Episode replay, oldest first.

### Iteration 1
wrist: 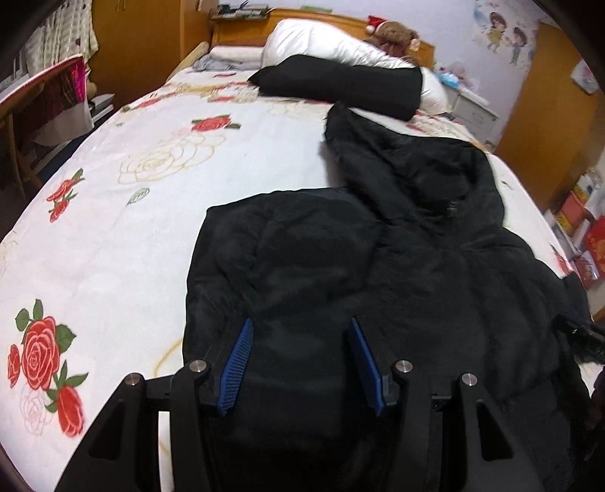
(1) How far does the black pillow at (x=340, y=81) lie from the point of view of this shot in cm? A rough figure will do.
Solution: I'd say 52 centimeters.
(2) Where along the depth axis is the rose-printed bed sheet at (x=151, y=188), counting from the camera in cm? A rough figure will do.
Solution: About 26 centimeters.

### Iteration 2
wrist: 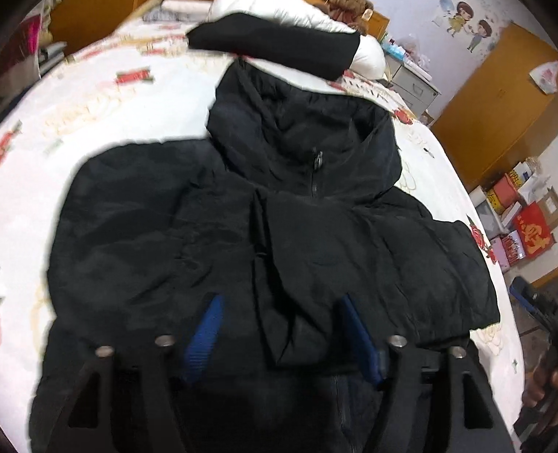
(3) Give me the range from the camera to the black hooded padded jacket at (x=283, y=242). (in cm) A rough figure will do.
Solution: It's roughly 12 centimeters from the lens.
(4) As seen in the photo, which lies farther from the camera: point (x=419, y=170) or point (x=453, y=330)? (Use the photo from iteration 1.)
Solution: That's point (x=419, y=170).
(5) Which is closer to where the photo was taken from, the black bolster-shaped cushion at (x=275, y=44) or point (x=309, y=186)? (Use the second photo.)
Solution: Point (x=309, y=186) is closer.
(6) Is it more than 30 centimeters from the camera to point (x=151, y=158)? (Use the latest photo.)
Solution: No.
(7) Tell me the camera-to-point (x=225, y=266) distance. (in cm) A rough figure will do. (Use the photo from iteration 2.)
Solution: The depth is 14 centimeters.
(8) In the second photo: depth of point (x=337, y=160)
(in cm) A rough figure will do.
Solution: Point (x=337, y=160) sits about 25 centimeters away.
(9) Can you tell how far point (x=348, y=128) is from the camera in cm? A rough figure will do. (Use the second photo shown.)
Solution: That's 28 centimeters.
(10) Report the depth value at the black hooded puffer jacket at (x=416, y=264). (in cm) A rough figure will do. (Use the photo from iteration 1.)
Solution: I'd estimate 15 centimeters.
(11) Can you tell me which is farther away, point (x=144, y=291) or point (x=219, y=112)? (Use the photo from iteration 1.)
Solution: Point (x=219, y=112) is further.
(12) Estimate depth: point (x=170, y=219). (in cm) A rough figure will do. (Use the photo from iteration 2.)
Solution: Roughly 14 centimeters from the viewpoint.
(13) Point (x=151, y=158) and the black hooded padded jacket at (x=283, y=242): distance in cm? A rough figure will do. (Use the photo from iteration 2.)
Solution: Around 12 centimeters, point to point.
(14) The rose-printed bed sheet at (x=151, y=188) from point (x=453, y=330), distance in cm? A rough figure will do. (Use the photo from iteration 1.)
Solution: 36 centimeters or so.
